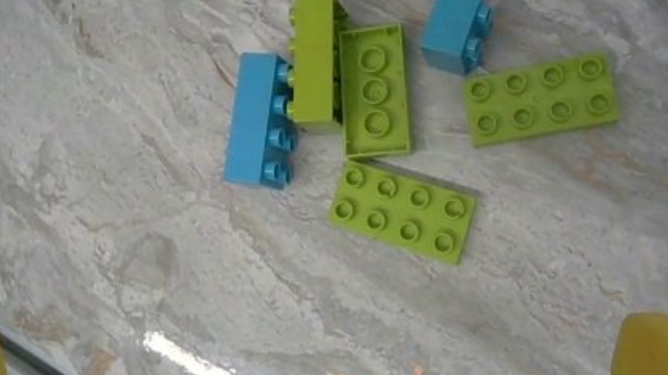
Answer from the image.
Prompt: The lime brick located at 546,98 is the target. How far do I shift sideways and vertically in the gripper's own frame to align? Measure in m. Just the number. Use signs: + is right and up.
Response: (0.109, -0.040)

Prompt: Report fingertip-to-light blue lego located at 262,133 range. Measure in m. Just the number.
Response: 0.205

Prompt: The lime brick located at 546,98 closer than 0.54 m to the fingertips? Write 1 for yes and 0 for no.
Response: 1

